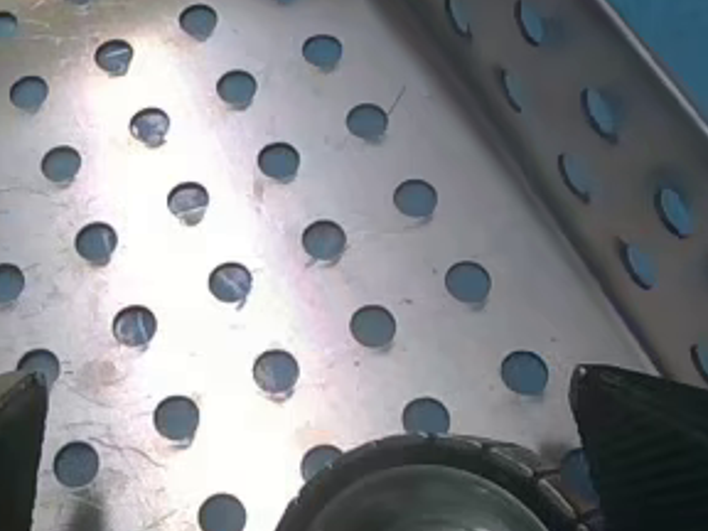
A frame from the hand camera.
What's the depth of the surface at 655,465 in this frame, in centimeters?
9.1 cm.
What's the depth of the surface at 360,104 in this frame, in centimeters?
14.8 cm.
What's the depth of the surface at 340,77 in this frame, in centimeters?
15.0 cm.
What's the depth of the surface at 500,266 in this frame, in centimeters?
13.8 cm.
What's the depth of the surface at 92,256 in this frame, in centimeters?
13.7 cm.
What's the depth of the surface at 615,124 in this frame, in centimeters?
12.2 cm.
